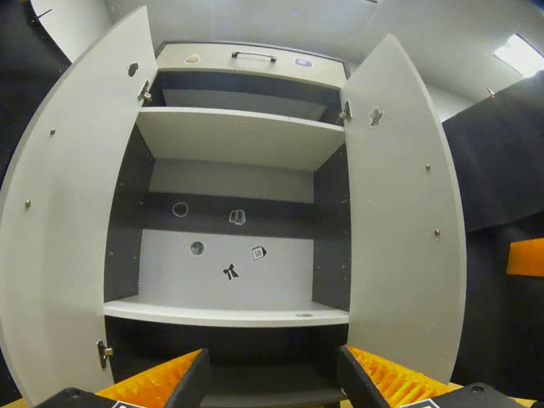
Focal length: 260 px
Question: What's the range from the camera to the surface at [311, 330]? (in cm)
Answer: 59.4

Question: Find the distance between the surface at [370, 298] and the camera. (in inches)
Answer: 14.8

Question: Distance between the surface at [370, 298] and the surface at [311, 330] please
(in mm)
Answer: 298

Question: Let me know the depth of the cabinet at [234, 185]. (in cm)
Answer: 71.6

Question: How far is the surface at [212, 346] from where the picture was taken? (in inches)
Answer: 22.5

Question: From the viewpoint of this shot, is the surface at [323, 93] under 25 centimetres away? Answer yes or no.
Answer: no

